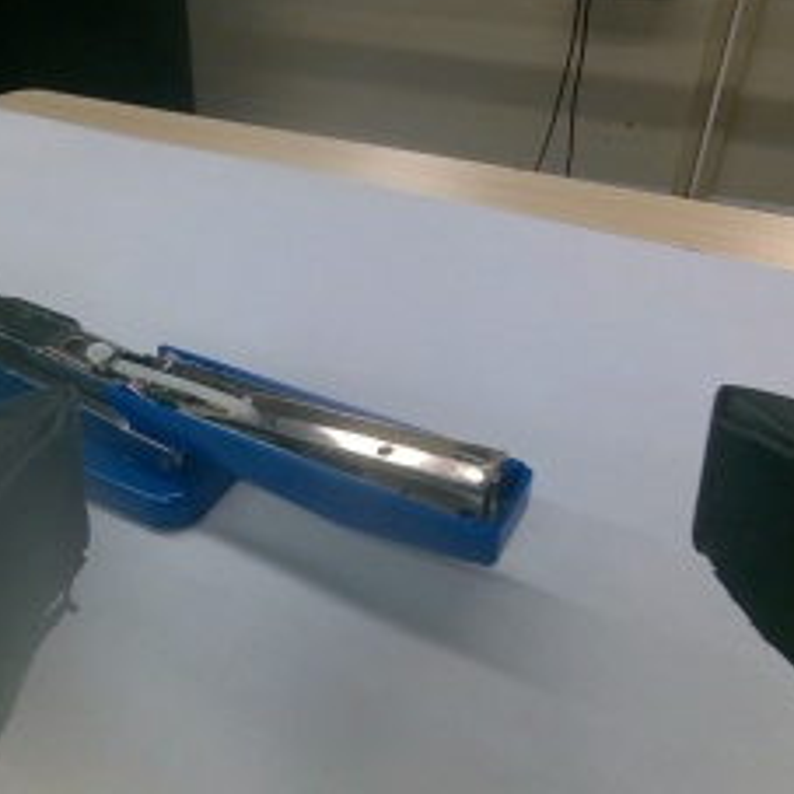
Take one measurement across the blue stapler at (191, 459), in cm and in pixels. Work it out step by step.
True span ≈ 4.7 cm
Edge pixels: (169, 526), (225, 364)
Span in pixels = sqrt((225 - 169)^2 + (526 - 364)^2) = 171 px
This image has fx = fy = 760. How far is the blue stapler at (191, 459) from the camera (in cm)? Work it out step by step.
Distance from the camera = focal length * true span / span in pixels = 760 * 4.7 / 171 = 20.9 cm
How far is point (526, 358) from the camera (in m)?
0.262
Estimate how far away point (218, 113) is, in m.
1.735
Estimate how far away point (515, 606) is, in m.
0.182
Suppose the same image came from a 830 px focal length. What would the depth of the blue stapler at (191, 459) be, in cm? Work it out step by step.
Distance from the camera = focal length * true span / span in pixels = 830 * 4.7 / 171 = 22.8 cm
